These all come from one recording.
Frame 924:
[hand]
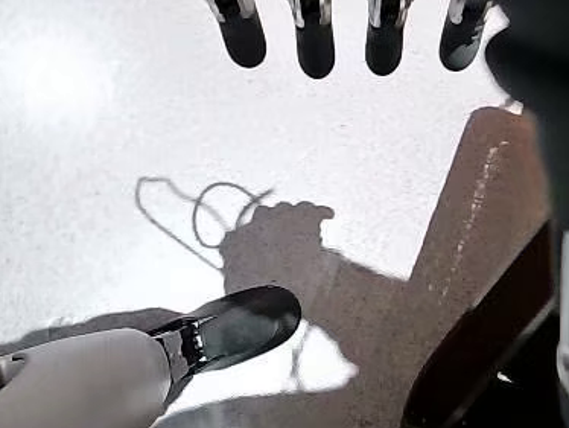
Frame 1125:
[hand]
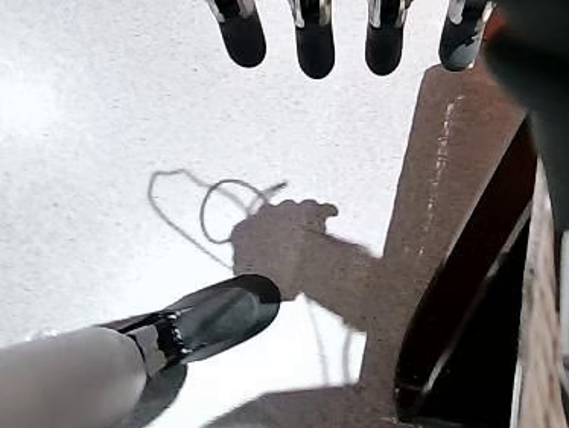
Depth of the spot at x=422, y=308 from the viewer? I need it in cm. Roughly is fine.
49

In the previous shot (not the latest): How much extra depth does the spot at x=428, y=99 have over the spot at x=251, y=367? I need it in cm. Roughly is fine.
8

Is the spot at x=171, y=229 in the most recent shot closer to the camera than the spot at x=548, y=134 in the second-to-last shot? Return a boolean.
false

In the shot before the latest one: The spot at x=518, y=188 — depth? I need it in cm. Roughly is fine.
59

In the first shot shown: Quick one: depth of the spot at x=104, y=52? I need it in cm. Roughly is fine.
56

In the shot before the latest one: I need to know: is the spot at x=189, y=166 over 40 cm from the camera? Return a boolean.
true

